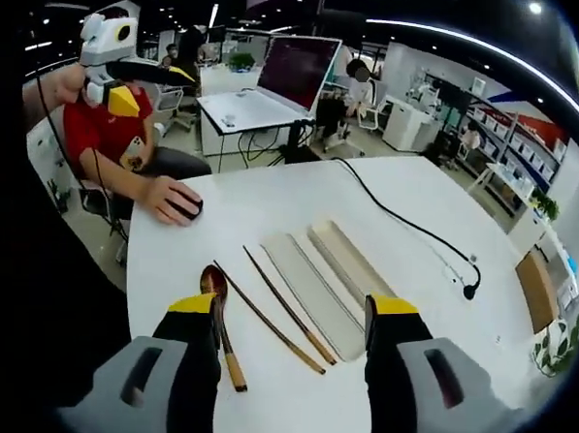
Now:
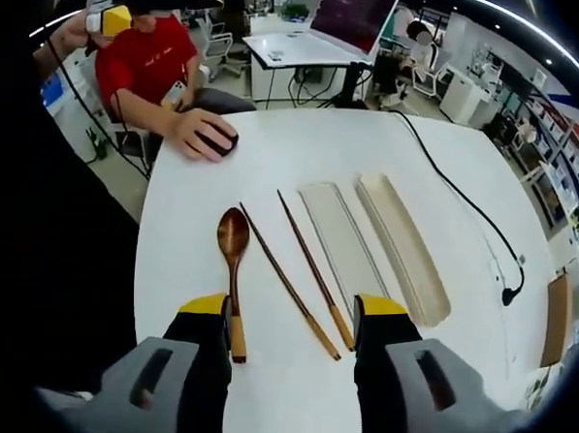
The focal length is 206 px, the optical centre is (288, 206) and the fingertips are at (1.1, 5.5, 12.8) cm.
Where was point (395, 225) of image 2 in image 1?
[346, 259]
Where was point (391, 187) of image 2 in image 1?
[338, 229]
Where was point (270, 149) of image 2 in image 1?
[231, 210]
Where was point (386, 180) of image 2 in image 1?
[333, 224]
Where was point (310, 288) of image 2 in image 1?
[286, 322]
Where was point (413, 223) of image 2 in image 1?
[362, 255]
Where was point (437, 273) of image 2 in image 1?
[393, 292]
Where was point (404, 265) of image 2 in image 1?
[361, 291]
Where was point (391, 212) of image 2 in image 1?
[341, 250]
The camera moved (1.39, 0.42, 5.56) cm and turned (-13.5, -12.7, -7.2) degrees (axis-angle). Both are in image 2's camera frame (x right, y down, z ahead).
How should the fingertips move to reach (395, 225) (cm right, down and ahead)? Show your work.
In image 1: (346, 259)
Lens distortion: small
Without the rotation = (346, 259) rotated by (13.5, 12.7, 7.2) degrees = (391, 222)
Shift in x = 391 − 395 = -4 px, too small to triangulate
Estimated depth ≈ 26.0 cm
Right of the camera ≈ 15.0 cm
Down from the camera ≈ 2.7 cm
Offset = (right, down, depth) − fingertips = (15.0, 2.7, 26.0) − (1.1, 5.5, 12.8) = (13.9, -2.8, 13.2) cm
Between the fingers? no
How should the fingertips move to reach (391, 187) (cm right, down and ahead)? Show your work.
In image 1: (338, 229)
Lens distortion: small
Without the rotation = (338, 229) rotated by (13.5, 12.7, 7.2) degrees = (389, 190)
Shift in y = 190 − 187 = 3 px, too small to triangulate
Estimated depth ≈ 28.5 cm
Right of the camera ≈ 15.7 cm
Down from the camera ≈ -2.9 cm
Offset = (right, down, depth) − fingertips = (15.7, -2.9, 28.5) − (1.1, 5.5, 12.8) = (14.6, -8.4, 15.7) cm
Between the fingers? no
